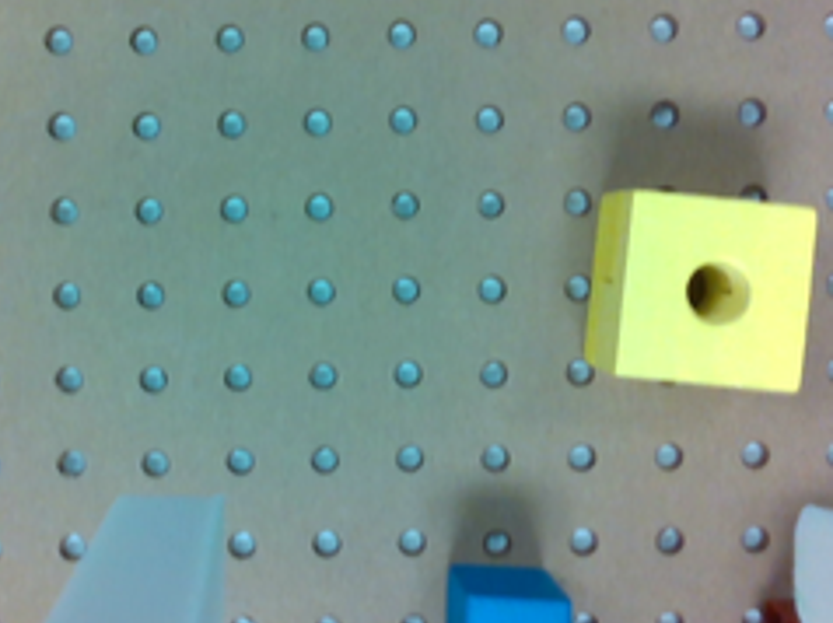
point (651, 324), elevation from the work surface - 0.031 m
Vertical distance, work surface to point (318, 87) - 0.000 m
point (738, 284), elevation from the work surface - 0.025 m
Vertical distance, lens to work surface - 0.319 m
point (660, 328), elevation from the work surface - 0.031 m
